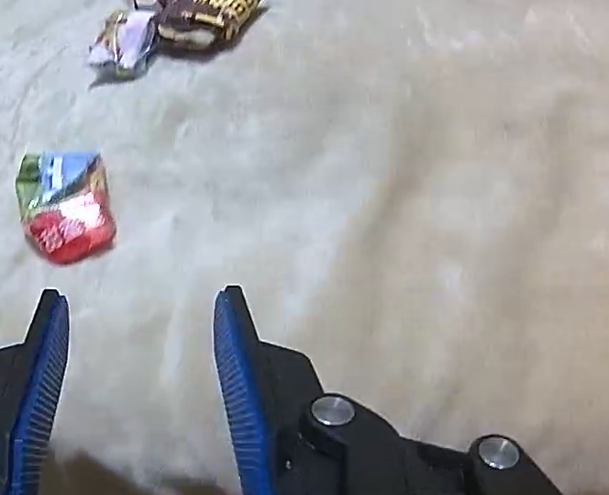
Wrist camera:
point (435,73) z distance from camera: 296 millimeters
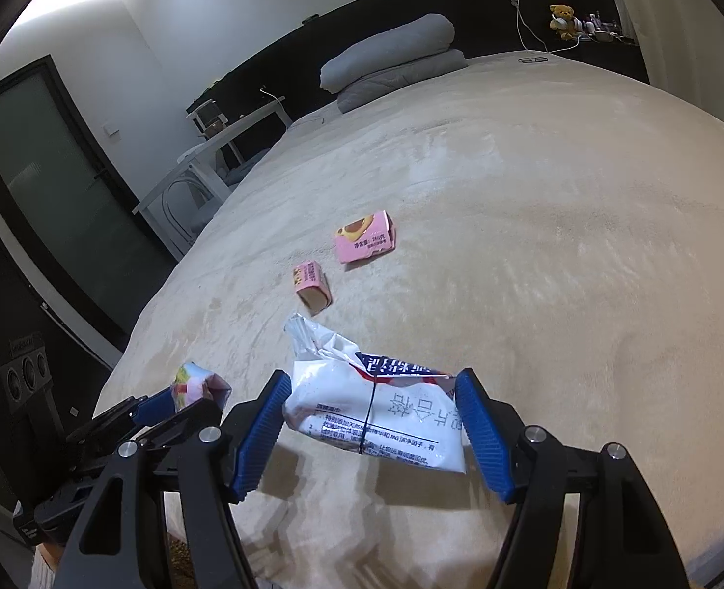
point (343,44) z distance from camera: 1305 millimeters
